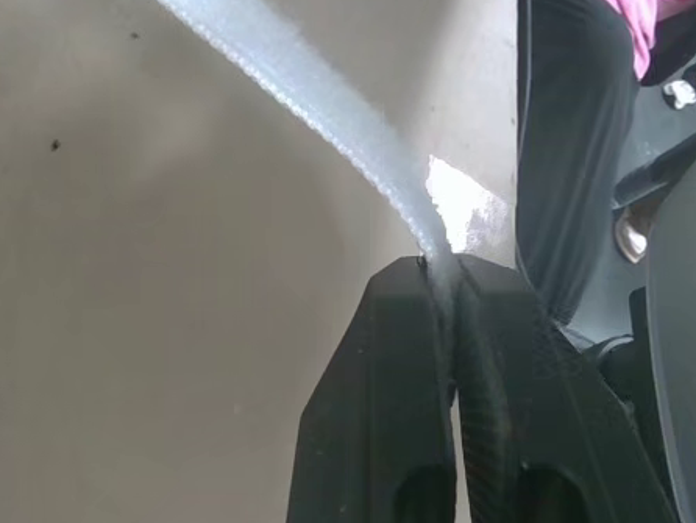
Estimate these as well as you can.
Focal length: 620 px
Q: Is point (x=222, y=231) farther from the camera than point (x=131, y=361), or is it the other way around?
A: point (x=222, y=231)
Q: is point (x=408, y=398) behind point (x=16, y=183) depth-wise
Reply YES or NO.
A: NO
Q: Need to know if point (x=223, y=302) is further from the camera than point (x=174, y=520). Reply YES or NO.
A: YES
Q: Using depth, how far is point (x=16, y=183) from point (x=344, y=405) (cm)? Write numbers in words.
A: seven centimetres
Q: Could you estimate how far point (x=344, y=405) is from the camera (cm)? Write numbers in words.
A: seven centimetres
